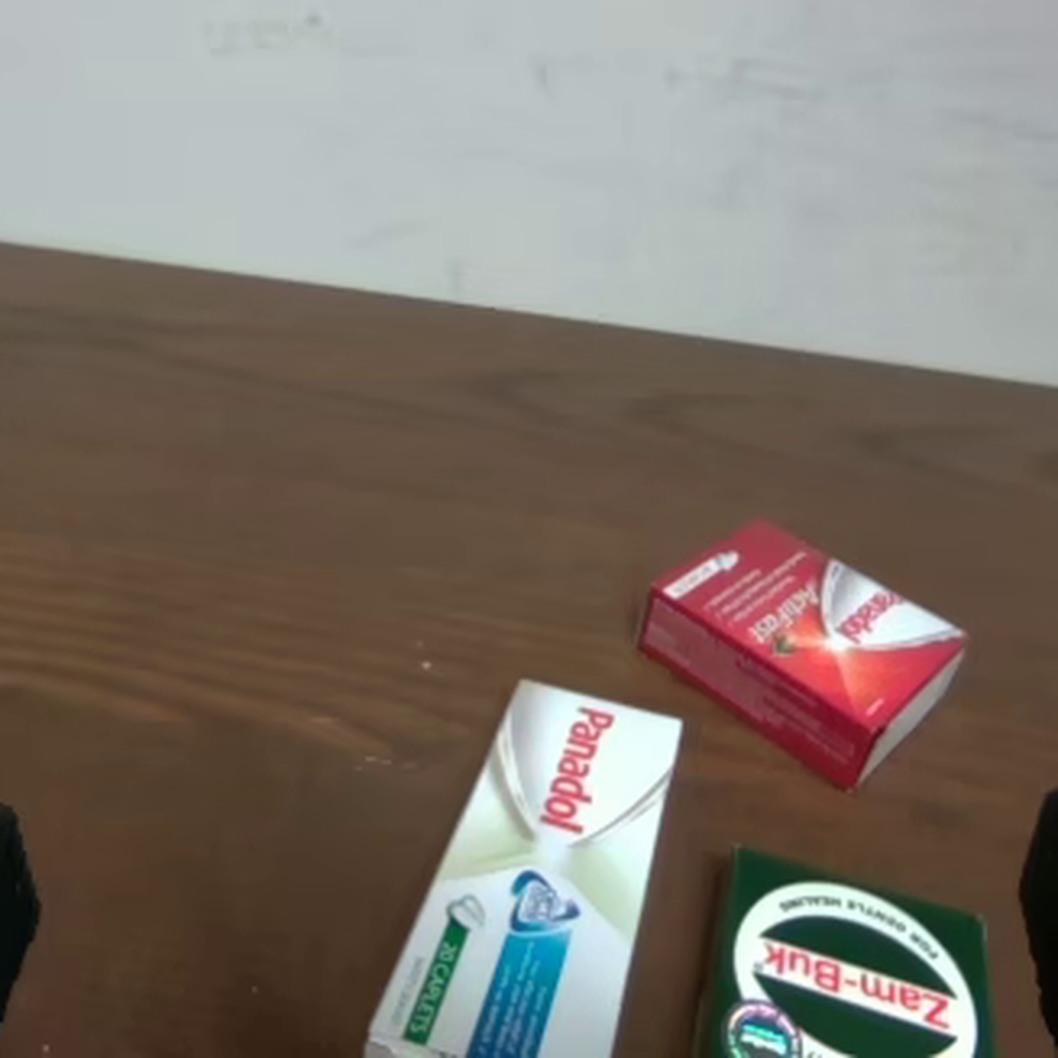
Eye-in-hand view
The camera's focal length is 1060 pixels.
The red Panadol box near (800, 642) measures 8.8 centimeters across.
The image puts the red Panadol box near (800, 642) at a depth of 34.0 centimeters.
In camera coordinates, the white Panadol box near (506, 991) has a depth of 23.1 centimeters.
From the lens, the small dark green cardboard box near (852, 975) is about 24.6 centimeters away.
